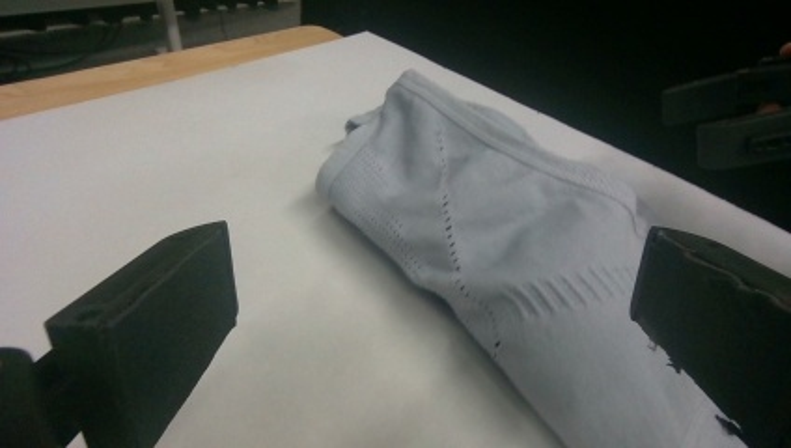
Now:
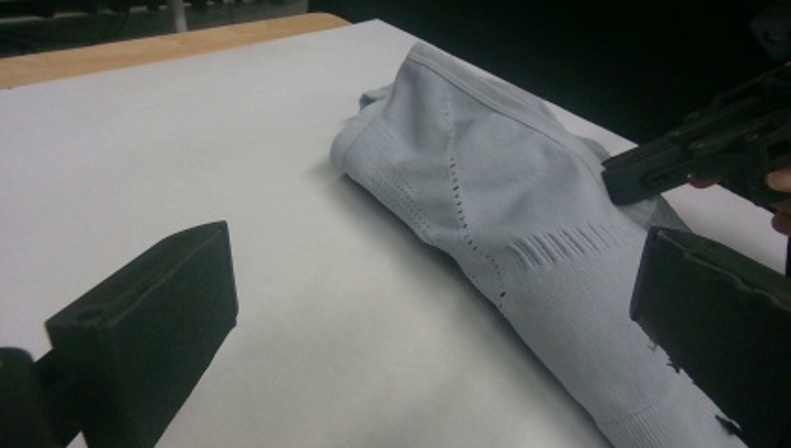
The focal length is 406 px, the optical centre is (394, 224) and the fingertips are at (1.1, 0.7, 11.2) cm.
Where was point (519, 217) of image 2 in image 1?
[515, 261]
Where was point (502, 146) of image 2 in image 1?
[498, 184]
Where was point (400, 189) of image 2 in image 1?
[389, 227]
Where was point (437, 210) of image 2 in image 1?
[428, 250]
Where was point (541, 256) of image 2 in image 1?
[538, 306]
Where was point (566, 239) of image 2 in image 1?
[565, 287]
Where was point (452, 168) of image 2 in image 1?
[445, 207]
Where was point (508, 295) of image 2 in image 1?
[503, 346]
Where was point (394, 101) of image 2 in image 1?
[384, 130]
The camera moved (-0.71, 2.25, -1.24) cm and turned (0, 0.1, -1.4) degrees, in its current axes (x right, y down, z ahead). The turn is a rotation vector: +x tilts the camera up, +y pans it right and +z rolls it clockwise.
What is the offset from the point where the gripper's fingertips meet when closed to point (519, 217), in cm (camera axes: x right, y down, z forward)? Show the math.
In image 1: (515, 261)
Lens distortion: small
Without the rotation = (515, 261) rotated by (0, -0.1, 1.4) degrees = (513, 264)
Shift in y = 264 - 217 = 47 px
Pixels from centre = 264 - 224 = 40 px
Depth = (focal length * move down - pixels from centre * move ahead) / shift = (406 * 2.25 - 40 * (-1.24)) / 47 = (913.5 - (-49.6)) / 47 = 963.1 / 47 = 20.5 cm
Right of the camera = (x - centre x) * depth / focal length = (519 - 394) * 20.5 / 406 = 6.3 cm
Down from the camera = (y - centre y) * depth / focal length = (217 - 224) * 20.5 / 406 = -0.4 cm
From the fingertips = (right, down, depth) - fingertips = (6.3, -0.4, 20.5) - (1.1, 0.7, 11.2) = (5.2, -1.1, 9.3) cm
If I closed now, would that point be between the fingertips? no
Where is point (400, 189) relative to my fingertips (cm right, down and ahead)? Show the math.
In image 1: (389, 227)
Lens distortion: small
Without the rotation = (389, 227) rotated by (0, -0.1, 1.4) degrees = (388, 227)
Shift in y = 227 - 189 = 38 px
Pixels from centre = 227 - 224 = 3 px
Depth = (focal length * move down - pixels from centre * move ahead) / shift = (406 * 2.25 - 3 * (-1.24)) / 38 = (913.5 - (-3.72)) / 38 = 917.22 / 38 = 24.1 cm
Right of the camera = (x - centre x) * depth / focal length = (400 - 394) * 24.1 / 406 = 0.4 cm
Down from the camera = (y - centre y) * depth / focal length = (189 - 224) * 24.1 / 406 = -2.1 cm
From the fingertips = (right, down, depth) - fingertips = (0.4, -2.1, 24.1) - (1.1, 0.7, 11.2) = (-0.7, -2.8, 12.9) cm
If I closed now, would that point be between the fingertips? no
